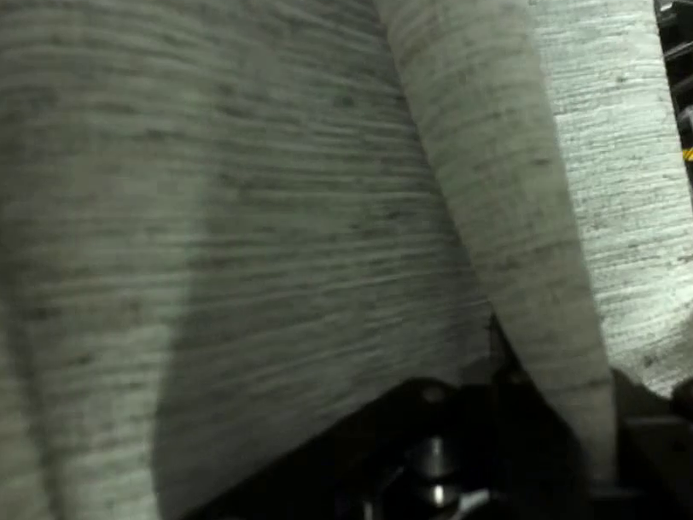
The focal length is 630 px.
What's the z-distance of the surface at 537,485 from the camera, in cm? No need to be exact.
9 cm.

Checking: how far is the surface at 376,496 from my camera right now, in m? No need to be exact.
0.11 m.

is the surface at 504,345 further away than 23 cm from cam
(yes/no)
No.

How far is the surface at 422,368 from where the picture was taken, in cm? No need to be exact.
15 cm.

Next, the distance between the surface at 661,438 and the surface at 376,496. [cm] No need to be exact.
5 cm.

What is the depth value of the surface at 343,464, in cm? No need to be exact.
10 cm.

